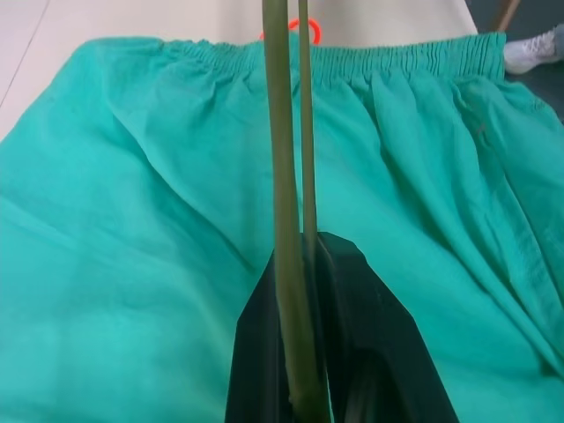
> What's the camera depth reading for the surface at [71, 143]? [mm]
212 millimetres
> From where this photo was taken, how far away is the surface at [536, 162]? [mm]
159 millimetres
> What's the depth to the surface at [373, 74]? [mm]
205 millimetres
